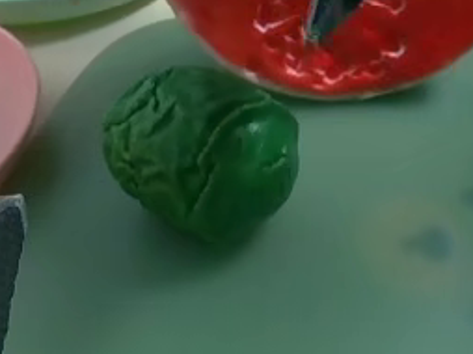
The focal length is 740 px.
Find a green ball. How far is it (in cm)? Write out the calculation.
Location: (200, 144)
Opposite edges: (112, 105), (289, 194)
Apparent size = sqrt((289 - 112)**2 + (194 - 105)**2) = 198 px
Physical size ~ 6.4 cm
Distance = focal length * physical size / apparent size = 740 * 6.4 / 198 = 23.9 cm
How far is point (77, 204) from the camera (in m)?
0.26
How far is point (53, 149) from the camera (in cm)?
29.3
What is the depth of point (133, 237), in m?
0.25
